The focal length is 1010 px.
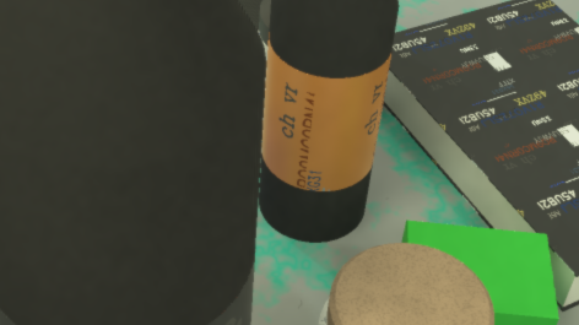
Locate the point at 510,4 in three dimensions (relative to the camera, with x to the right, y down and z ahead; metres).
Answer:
(0.148, -0.106, 0.666)

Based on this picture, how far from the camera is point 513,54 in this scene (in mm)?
626

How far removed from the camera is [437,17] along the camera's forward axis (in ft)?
2.294

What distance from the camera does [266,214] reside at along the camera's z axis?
0.549 meters

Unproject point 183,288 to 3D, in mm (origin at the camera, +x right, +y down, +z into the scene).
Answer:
(-30, 36, 291)

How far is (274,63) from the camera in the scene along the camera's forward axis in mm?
478

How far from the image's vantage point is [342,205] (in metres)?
0.528

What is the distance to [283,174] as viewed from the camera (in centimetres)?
51.6

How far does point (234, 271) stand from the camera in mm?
309

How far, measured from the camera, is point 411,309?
35.6cm

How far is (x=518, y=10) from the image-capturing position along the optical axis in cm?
66.1

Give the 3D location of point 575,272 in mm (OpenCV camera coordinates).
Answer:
(143, 55, 501)
